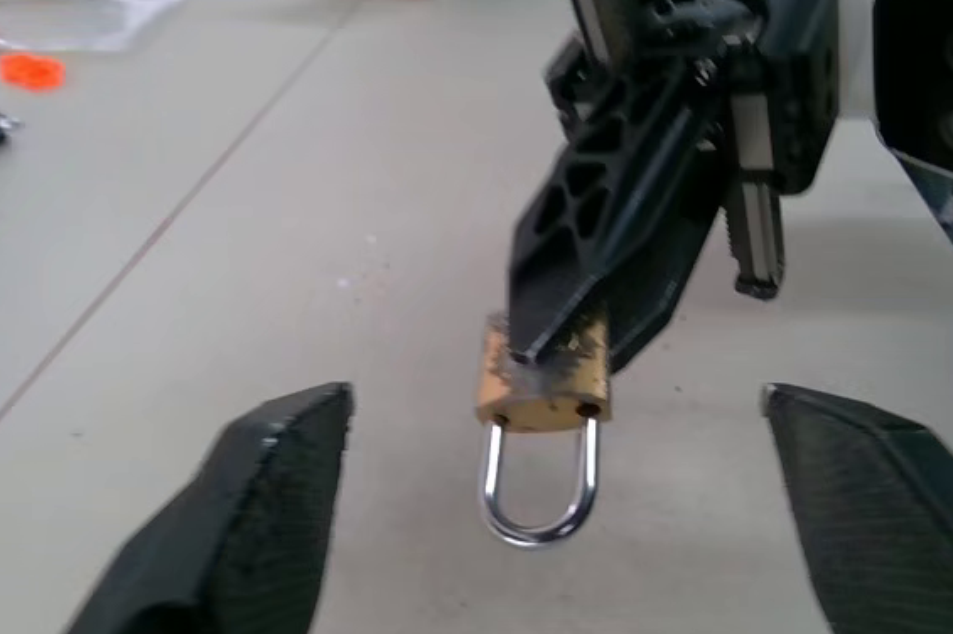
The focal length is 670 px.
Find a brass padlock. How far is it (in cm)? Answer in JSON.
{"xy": [559, 393], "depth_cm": 10.8}
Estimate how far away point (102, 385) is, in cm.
24.2
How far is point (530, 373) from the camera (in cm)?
11.1
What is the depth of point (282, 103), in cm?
41.8
